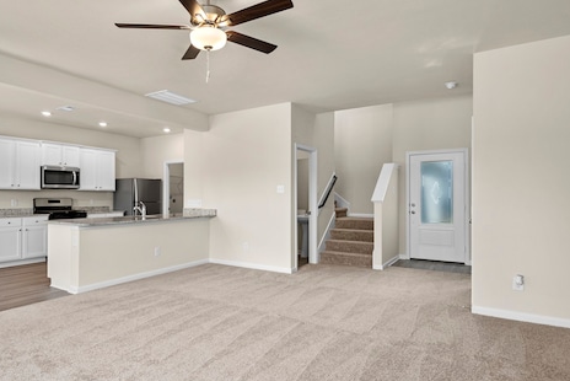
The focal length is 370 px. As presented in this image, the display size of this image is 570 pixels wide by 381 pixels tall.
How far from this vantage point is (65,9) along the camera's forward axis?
8.91 ft

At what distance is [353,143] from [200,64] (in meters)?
5.34

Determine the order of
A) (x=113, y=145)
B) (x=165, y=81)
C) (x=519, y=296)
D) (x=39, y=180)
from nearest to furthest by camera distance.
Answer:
(x=519, y=296)
(x=165, y=81)
(x=39, y=180)
(x=113, y=145)

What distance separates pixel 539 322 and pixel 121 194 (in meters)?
7.38

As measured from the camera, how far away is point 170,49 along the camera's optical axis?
354 centimetres

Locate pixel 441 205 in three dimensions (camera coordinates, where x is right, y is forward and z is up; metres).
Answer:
(2.66, 6.63, -0.27)

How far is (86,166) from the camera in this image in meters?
7.14

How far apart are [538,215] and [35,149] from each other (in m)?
7.44

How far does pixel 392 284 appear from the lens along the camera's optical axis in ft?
16.7

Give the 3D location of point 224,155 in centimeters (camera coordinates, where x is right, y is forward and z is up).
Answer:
(-108, 631, 61)

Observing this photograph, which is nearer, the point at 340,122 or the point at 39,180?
the point at 39,180

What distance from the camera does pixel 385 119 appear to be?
838 centimetres

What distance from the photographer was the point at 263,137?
19.5 ft

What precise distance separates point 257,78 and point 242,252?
2.94 metres

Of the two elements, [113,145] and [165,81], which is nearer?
[165,81]

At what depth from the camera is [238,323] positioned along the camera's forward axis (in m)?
3.38

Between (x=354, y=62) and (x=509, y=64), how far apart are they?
1.46 meters

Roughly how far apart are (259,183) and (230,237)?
110 centimetres

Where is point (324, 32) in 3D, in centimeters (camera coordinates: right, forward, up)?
(34, 334, 141)

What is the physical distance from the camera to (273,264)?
579cm

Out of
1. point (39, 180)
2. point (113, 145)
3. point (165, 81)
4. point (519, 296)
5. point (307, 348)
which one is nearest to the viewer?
point (307, 348)

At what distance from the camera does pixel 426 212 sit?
266 inches

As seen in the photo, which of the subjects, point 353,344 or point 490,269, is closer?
point 353,344
